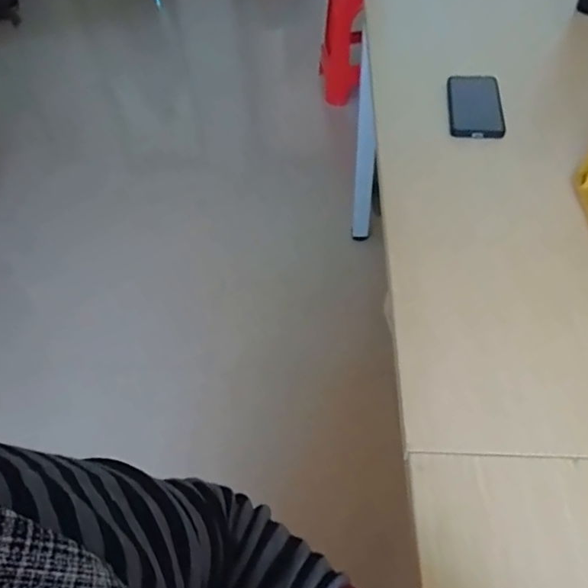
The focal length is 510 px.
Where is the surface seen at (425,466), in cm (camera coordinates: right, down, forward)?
(10.9, 14.5, 41.4)

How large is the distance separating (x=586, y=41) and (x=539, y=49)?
0.848 feet

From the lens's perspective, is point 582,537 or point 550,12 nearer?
point 582,537

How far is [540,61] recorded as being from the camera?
944mm

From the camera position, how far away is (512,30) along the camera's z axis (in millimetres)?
910

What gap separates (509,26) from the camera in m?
0.904

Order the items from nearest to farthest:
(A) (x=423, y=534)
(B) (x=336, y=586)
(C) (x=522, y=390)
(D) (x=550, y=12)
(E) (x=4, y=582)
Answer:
(E) (x=4, y=582)
(B) (x=336, y=586)
(A) (x=423, y=534)
(C) (x=522, y=390)
(D) (x=550, y=12)

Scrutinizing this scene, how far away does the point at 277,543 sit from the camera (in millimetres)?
326

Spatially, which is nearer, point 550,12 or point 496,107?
point 496,107

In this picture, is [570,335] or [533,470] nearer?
[533,470]

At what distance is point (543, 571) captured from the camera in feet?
1.232

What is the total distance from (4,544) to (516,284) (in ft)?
1.881

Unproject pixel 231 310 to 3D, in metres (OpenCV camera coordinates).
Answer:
(-0.301, 0.086, 2.411)

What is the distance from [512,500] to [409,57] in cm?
71.7

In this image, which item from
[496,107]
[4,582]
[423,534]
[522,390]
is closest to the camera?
[4,582]

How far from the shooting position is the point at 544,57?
0.957m

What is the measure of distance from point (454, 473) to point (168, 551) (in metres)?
0.254

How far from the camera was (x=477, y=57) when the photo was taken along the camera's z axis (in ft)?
2.861

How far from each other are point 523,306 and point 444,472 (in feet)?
0.838

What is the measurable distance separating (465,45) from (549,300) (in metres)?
0.492

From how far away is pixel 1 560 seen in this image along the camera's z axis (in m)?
0.149

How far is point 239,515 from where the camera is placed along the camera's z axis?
1.106ft

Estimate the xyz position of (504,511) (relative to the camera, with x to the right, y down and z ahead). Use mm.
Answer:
(168, 175, 396)
